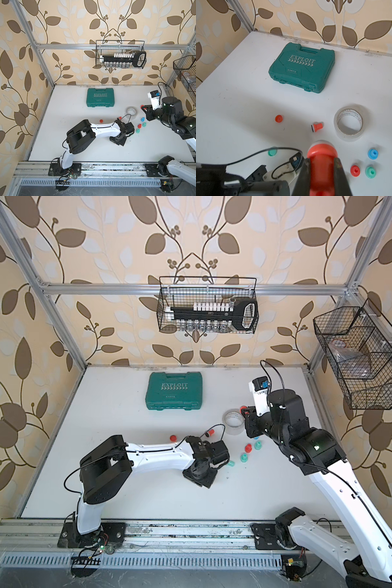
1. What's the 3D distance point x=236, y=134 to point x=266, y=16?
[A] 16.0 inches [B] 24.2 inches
[B] 24.2 inches
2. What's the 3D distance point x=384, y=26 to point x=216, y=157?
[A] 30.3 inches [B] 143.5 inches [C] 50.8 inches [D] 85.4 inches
[A] 30.3 inches
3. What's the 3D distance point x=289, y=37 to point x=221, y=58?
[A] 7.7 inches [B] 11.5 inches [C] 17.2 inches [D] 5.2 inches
[C] 17.2 inches
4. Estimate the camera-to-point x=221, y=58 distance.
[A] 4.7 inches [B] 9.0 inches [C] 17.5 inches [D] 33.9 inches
[D] 33.9 inches
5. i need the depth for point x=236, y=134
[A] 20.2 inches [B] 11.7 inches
[A] 20.2 inches
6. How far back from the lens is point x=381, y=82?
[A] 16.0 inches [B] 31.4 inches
[A] 16.0 inches
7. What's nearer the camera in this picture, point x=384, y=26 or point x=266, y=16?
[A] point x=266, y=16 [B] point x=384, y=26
[B] point x=384, y=26
